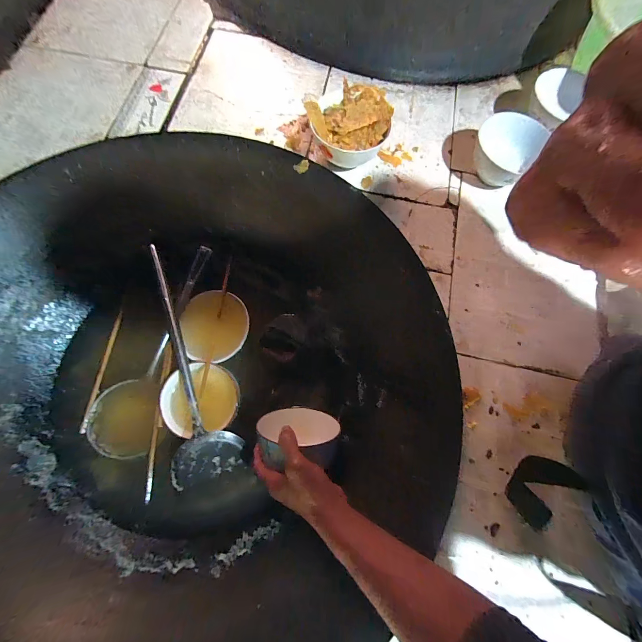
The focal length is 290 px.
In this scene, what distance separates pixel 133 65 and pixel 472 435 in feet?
2.856

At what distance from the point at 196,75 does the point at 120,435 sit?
0.669 meters

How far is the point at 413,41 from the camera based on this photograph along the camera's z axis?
531 mm

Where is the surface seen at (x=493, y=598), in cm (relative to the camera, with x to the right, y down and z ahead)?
(20.2, 32.5, 33.5)

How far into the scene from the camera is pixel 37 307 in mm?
483

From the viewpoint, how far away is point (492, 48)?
1.806 ft

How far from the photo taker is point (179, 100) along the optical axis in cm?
52.2

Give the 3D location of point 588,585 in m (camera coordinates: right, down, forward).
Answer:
(0.317, 0.313, 0.337)

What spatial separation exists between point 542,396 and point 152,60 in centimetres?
89.4

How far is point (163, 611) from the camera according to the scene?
36.0 cm

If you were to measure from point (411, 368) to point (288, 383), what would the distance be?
0.213 metres

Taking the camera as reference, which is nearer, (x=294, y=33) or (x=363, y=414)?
(x=363, y=414)

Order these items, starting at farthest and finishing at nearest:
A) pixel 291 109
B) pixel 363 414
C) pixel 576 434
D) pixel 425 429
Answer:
pixel 291 109
pixel 363 414
pixel 425 429
pixel 576 434

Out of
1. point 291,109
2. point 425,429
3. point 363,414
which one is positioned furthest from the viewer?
point 291,109

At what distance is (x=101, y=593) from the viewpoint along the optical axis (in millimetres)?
370

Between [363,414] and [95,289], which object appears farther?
[95,289]

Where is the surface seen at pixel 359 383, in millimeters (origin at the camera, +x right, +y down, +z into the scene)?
(66, 107, 485)

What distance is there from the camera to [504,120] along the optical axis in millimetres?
458

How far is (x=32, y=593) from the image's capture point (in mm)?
353

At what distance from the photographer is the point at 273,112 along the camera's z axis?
0.520 meters

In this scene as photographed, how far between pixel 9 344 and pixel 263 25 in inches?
29.37

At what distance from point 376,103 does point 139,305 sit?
0.561m

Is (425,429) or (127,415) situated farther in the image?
(127,415)
